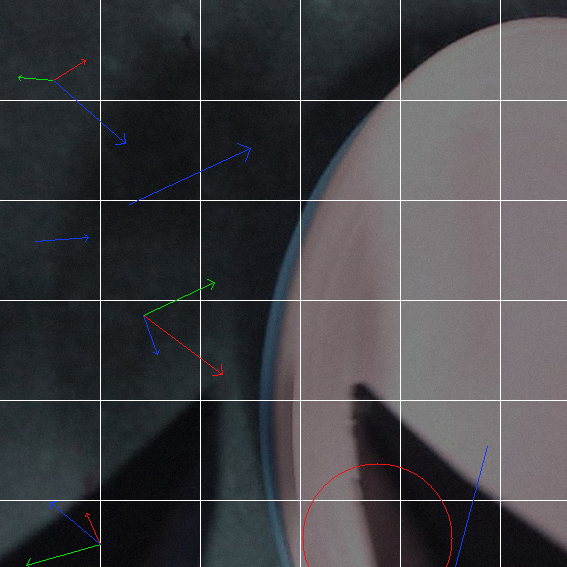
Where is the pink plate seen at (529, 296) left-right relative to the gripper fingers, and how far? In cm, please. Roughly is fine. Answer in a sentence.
The TCP must translate sideways to align with the pink plate seen at (529, 296), by 7 centimeters right.
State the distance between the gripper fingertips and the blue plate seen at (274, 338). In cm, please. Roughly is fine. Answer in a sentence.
Measured from the fingertips, the blue plate seen at (274, 338) is 2 centimeters away.
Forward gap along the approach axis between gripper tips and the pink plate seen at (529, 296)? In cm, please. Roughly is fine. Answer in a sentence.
In the pointing direction, the distance still to close between the jaws and the pink plate seen at (529, 296) is 7 centimeters.
